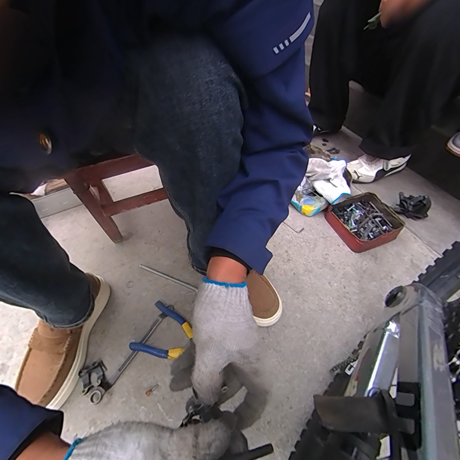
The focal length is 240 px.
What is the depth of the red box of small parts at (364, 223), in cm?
70.6
